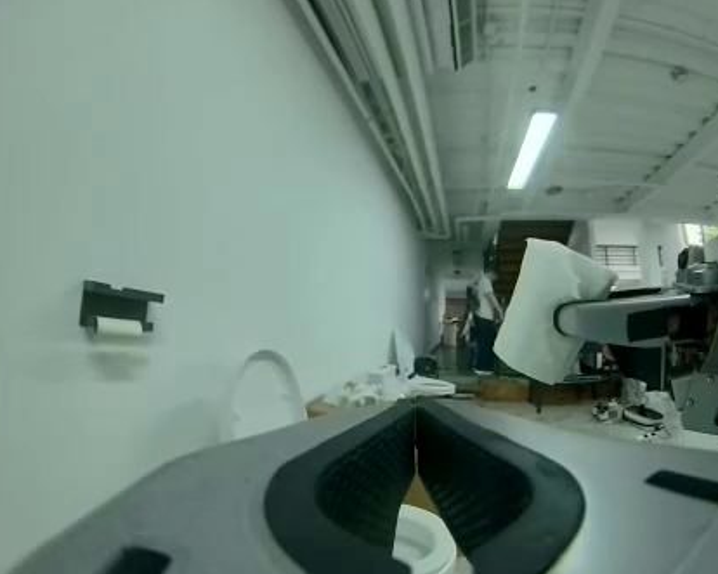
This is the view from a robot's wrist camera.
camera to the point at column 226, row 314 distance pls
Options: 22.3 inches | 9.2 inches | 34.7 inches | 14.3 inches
34.7 inches
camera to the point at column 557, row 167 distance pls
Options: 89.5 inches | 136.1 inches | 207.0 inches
89.5 inches
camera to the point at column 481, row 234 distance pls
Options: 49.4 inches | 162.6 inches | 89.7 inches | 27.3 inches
162.6 inches
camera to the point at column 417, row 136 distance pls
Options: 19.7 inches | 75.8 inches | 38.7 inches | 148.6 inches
75.8 inches
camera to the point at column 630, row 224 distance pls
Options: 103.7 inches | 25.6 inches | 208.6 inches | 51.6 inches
103.7 inches
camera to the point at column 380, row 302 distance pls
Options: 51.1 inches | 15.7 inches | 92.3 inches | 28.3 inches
92.3 inches
